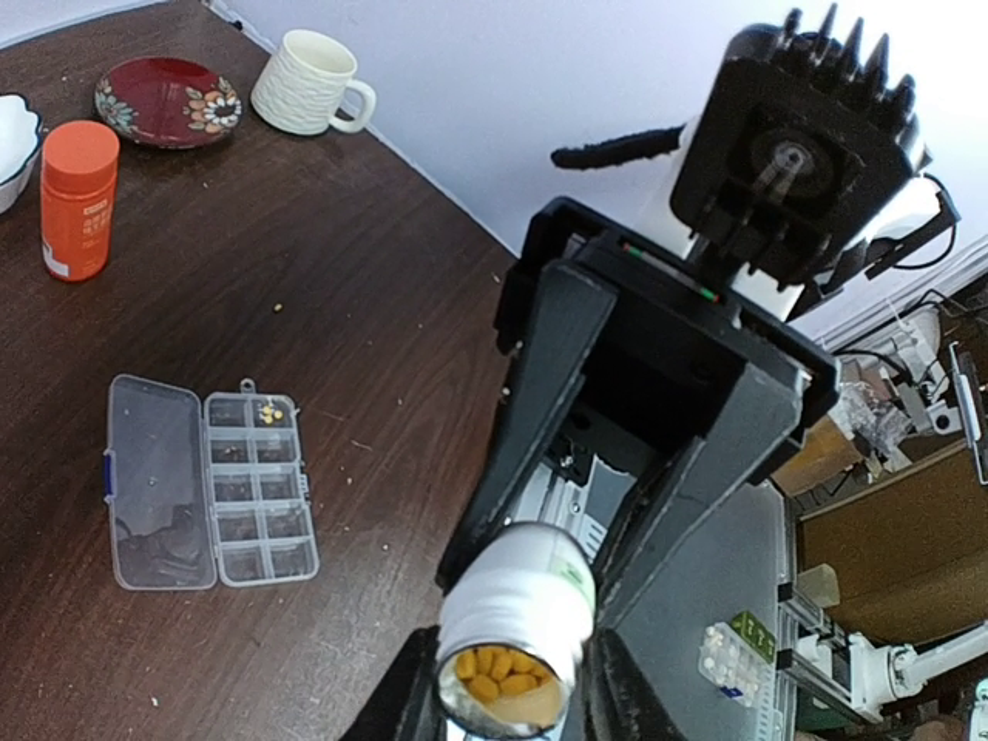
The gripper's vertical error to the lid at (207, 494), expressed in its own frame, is 3.6 in down.
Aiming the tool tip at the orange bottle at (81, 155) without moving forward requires 10.1 in to the left and 4.8 in up.
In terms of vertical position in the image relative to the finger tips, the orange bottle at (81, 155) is further up.
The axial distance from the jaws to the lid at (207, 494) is 6.5 in.
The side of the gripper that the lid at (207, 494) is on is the left.
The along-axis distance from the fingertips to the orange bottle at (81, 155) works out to 7.4 in.
